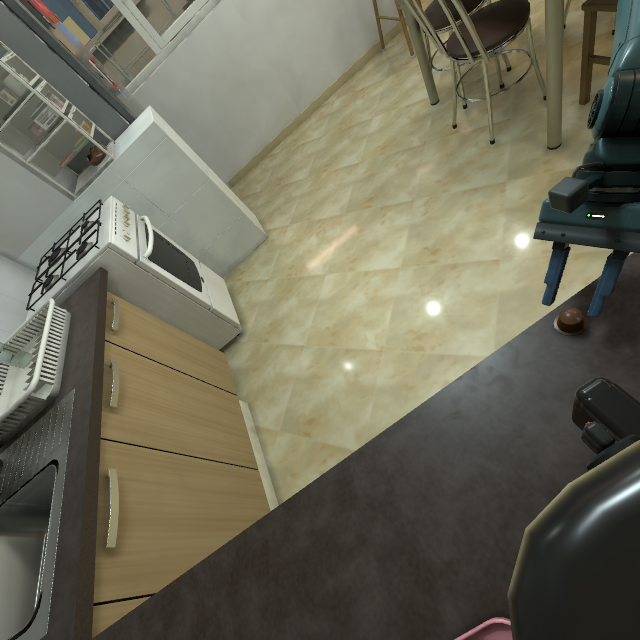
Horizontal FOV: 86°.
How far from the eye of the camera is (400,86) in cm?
252.8

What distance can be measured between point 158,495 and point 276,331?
111.7 centimetres

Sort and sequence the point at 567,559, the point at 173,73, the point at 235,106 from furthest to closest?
the point at 235,106 → the point at 173,73 → the point at 567,559

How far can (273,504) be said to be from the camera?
4.824ft

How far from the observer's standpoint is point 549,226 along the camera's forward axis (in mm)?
403

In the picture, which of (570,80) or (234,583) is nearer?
(234,583)

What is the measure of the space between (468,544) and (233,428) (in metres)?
1.313

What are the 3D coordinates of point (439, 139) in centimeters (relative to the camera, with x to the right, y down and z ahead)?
(72.0, -108.7, 204.8)

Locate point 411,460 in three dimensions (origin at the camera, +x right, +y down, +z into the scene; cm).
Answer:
(13.0, 20.0, 48.5)

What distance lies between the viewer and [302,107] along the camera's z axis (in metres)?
3.002

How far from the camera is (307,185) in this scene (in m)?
2.562

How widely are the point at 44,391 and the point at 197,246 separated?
4.486 ft

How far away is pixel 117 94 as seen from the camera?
2.030 meters

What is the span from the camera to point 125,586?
2.597 ft

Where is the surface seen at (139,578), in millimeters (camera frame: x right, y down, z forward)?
(-439, 629, 827)

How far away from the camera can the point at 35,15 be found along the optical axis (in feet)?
5.501

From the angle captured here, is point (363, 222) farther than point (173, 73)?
No

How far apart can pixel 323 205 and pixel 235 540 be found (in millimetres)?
2125

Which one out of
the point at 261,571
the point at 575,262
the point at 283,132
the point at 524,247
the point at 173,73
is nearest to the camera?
the point at 261,571

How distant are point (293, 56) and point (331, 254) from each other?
1862 millimetres

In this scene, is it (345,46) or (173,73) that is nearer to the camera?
(173,73)

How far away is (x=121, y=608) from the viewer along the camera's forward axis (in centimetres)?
75.7

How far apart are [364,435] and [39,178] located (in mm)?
2070
